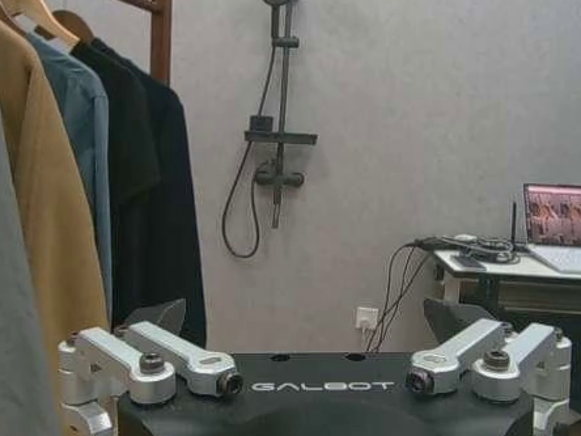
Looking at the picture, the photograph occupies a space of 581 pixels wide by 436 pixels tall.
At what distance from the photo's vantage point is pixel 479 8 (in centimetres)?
196.1

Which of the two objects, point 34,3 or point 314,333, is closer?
point 34,3

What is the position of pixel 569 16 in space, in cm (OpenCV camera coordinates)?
(107.8, -77.8, 195.8)

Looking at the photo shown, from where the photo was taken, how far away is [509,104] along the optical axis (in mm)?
2014

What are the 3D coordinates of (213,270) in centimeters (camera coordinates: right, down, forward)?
(-31.6, 21.5, 213.3)

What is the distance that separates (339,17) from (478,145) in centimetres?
74.5

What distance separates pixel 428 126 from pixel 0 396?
1794 mm

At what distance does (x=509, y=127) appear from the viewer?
2028mm

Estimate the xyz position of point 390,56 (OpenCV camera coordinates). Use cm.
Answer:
(39.2, -63.1, 199.6)

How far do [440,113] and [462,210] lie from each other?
39.8cm

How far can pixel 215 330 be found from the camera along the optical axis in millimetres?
2177

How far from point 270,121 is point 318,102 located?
0.223 m

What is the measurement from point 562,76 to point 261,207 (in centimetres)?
128.7

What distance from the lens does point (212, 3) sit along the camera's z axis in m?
1.977

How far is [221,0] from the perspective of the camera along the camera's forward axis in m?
1.975

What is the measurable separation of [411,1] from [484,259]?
1021 millimetres

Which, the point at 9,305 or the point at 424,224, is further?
the point at 424,224

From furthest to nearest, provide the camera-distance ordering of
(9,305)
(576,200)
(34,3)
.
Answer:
(576,200)
(34,3)
(9,305)

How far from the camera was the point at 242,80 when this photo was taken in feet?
6.629

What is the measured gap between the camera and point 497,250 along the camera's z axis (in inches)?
69.16

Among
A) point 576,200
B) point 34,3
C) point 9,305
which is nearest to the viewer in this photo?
point 9,305

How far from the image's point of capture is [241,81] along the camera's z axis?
2.022 meters

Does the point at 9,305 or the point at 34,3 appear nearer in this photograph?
the point at 9,305
